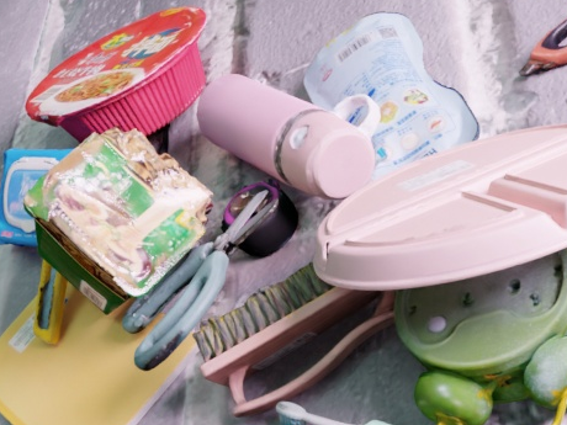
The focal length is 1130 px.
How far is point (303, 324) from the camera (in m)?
0.753
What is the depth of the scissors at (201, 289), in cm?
82.7
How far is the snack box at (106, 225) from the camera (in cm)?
89.5
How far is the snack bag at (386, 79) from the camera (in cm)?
90.6
